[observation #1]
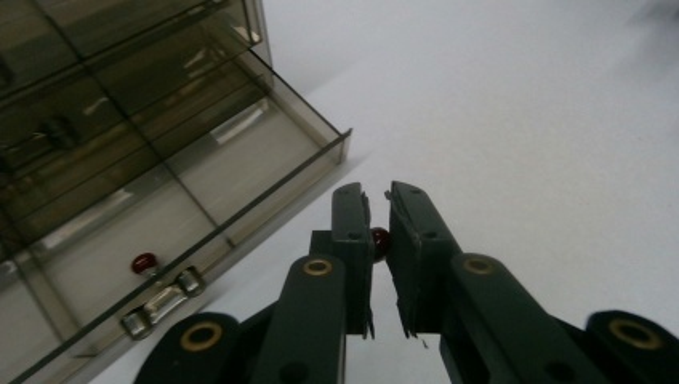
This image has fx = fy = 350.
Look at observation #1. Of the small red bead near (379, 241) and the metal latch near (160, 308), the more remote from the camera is the metal latch.
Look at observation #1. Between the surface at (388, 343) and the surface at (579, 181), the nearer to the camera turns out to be the surface at (388, 343).
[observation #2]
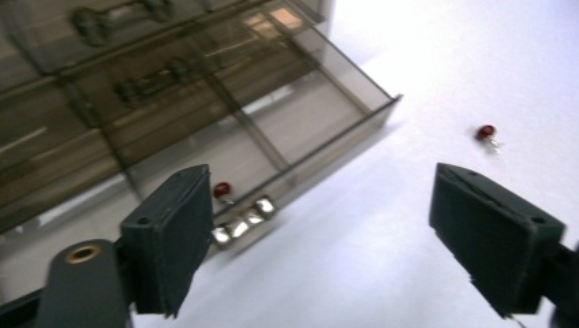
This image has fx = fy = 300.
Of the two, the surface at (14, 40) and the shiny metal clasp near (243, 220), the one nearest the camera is the surface at (14, 40).
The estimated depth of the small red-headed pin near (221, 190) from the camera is 15.8 centimetres.
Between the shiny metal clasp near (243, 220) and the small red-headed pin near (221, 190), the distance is 2.3 centimetres.
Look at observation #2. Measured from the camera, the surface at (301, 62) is 21.1 centimetres away.
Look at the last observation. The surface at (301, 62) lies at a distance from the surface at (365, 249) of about 13.3 centimetres.
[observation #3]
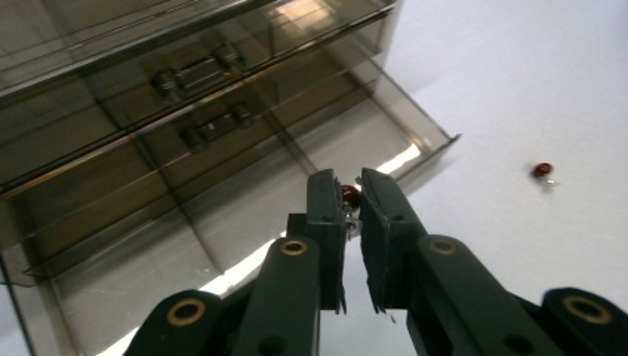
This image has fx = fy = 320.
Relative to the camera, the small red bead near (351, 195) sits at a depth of 9.1 centimetres.
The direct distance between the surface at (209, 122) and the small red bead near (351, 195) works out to 8.9 centimetres.
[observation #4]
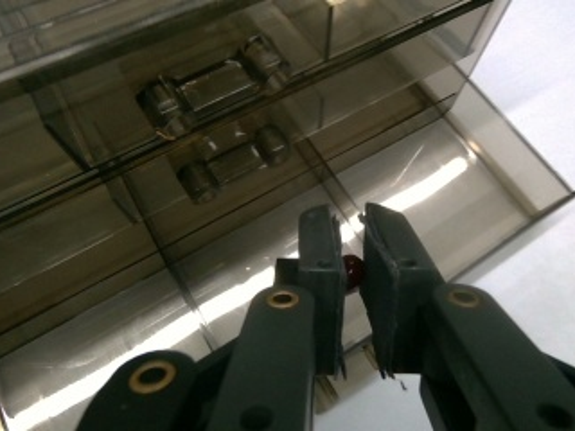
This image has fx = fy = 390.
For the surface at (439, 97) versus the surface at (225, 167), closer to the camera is the surface at (225, 167).
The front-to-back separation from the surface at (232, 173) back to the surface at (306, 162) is 5.1 centimetres.
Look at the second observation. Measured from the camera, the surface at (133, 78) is 13.5 centimetres away.
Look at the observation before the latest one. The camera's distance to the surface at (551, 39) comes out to 27.4 centimetres.
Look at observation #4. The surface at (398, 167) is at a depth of 18.0 centimetres.
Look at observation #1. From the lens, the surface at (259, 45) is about 18.4 centimetres away.
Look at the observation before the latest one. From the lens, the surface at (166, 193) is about 18.5 centimetres away.
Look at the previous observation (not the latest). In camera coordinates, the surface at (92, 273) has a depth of 16.7 centimetres.
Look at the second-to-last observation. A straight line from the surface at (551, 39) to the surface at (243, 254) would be 30.8 centimetres long.
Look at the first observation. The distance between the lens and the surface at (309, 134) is 20.4 centimetres.
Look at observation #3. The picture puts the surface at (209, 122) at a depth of 15.0 centimetres.
